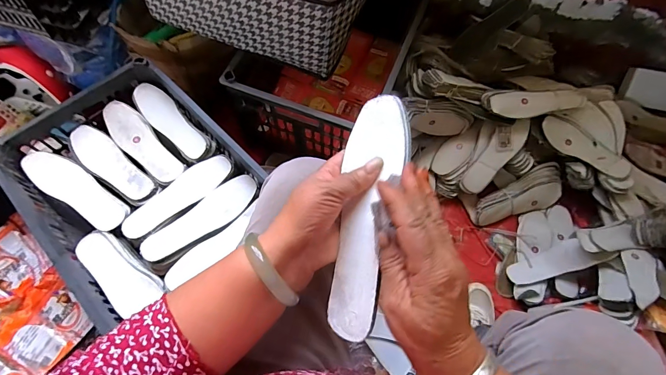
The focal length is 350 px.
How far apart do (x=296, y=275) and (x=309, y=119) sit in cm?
49.5

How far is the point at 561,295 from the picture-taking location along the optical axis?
0.784 meters

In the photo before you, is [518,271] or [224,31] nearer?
[224,31]

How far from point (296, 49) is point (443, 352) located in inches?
23.93

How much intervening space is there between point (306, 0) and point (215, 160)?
345 millimetres

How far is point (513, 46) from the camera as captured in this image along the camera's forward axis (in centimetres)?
93.2

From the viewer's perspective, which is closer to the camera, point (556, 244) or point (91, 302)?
point (91, 302)

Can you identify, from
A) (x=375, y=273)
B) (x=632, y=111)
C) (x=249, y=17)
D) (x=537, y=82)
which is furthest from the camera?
(x=632, y=111)

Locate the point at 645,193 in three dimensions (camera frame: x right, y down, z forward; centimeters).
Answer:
(77.2, 1.5, 85.3)

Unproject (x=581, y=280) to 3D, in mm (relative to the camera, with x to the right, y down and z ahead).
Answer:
(582, 219, 809)

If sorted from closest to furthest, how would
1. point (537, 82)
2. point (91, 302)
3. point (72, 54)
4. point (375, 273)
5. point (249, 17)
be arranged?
point (375, 273)
point (91, 302)
point (249, 17)
point (72, 54)
point (537, 82)

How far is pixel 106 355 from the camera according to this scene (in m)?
0.268

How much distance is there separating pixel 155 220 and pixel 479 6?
3.244 ft

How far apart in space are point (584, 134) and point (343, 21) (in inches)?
26.24

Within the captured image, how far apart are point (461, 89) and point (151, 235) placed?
752 mm

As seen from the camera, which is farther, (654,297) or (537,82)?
(537,82)

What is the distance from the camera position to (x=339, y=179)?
0.995 ft

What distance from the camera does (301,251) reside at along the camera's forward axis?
29.5 centimetres

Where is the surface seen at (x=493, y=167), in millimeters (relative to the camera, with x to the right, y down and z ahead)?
(392, -50, 843)

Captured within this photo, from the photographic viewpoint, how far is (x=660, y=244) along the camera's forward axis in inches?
28.79

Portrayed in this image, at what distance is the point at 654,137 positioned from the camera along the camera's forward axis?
39.96 inches

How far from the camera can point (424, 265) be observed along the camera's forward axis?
237 millimetres

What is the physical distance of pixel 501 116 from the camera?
0.818 meters
